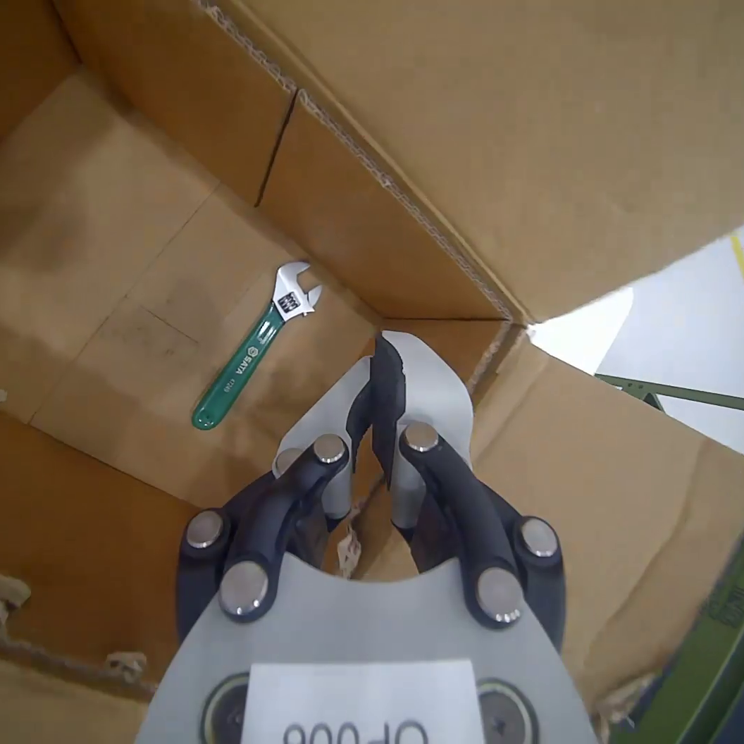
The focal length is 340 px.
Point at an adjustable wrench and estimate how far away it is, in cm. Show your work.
Pixel: (255, 349)
Edge pixels: (213, 428), (299, 284)
Apparent span = √((299 − 213)² + (428 − 284)²) = 168 px
True span ≈ 13.4 cm
Depth = focal length × true span ÷ apparent span = 340 × 13.4 ÷ 168 = 27.1 cm
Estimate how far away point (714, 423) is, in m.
2.045
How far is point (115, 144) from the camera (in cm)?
22.5
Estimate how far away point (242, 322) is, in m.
0.273
